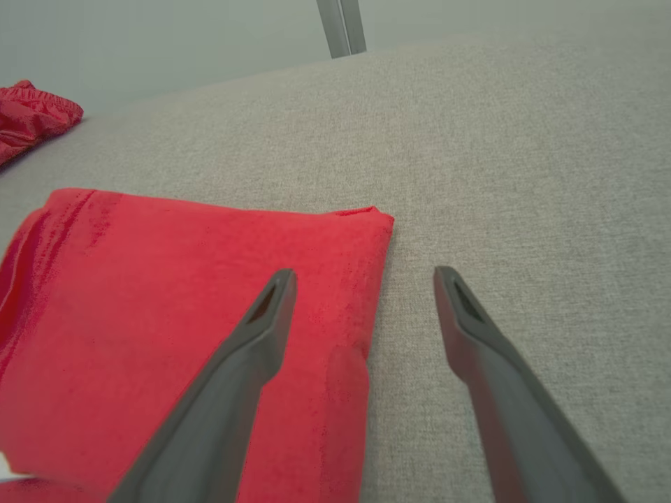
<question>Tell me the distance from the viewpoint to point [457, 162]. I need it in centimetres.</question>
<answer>Around 22.1 centimetres</answer>
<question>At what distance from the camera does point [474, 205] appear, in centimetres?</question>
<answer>Around 19.7 centimetres</answer>
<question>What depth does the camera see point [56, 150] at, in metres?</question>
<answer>Around 0.404 metres</answer>
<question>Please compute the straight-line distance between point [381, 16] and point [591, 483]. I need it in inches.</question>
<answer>Around 29.9 inches</answer>
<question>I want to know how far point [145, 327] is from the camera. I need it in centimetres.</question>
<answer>Around 16.5 centimetres</answer>
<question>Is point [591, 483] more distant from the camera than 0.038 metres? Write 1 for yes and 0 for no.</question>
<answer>1</answer>
